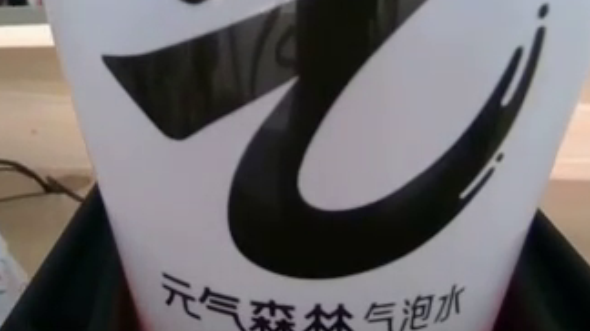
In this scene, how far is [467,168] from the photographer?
6.7 centimetres

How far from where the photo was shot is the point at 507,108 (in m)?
0.064

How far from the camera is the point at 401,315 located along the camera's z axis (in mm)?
76

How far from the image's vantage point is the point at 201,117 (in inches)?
2.44

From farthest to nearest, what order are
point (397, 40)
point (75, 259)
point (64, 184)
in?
point (64, 184) → point (75, 259) → point (397, 40)

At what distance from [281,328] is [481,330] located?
3.1 centimetres

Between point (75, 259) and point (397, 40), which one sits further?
point (75, 259)

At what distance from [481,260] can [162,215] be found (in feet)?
0.130

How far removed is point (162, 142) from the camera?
0.214ft

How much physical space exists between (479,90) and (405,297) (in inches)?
1.07

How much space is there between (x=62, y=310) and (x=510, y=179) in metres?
0.062

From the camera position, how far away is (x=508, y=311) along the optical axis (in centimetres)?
8.9

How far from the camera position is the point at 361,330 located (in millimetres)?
76

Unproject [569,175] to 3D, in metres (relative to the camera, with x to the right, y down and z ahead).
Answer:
(0.249, 0.010, 0.569)

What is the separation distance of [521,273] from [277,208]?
0.145ft

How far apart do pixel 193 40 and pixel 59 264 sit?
0.155 feet

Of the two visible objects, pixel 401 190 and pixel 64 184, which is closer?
pixel 401 190

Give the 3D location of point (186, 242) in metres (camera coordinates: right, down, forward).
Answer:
(-0.013, 0.009, 0.072)

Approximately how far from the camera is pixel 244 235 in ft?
0.226

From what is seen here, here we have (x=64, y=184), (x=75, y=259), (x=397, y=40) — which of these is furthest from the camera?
(x=64, y=184)

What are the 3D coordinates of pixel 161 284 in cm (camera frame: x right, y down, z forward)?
(-1.8, 1.6, 7.9)

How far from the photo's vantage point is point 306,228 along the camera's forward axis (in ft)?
0.221

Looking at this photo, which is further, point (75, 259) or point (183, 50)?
point (75, 259)
